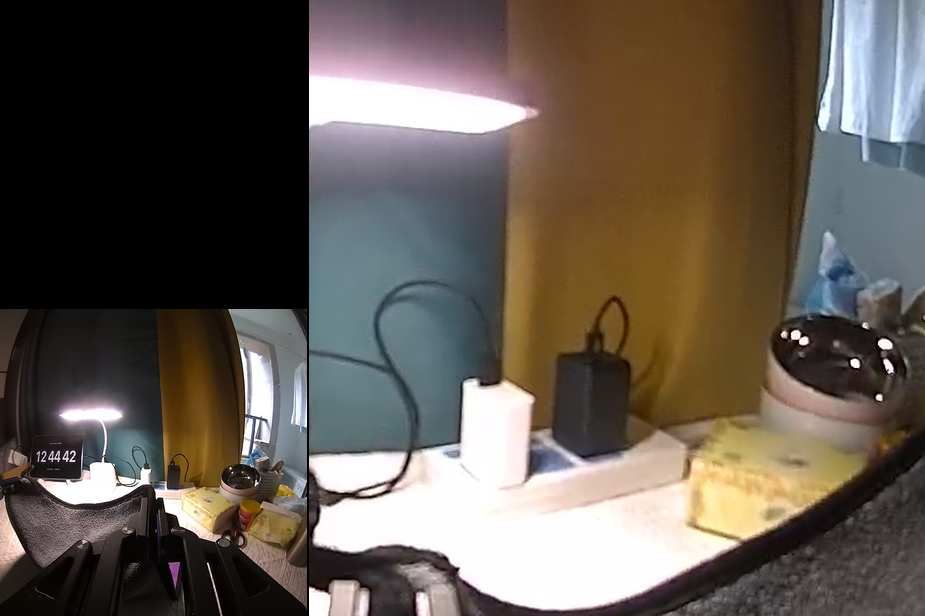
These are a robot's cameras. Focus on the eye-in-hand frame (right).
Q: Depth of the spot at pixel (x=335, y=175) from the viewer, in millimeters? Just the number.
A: 406
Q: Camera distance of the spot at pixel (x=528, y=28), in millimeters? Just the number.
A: 465
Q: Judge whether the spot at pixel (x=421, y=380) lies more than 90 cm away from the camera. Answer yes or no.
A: No.
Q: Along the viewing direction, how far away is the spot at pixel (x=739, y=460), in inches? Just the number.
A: 18.2
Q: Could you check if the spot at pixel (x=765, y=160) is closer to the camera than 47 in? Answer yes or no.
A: Yes.
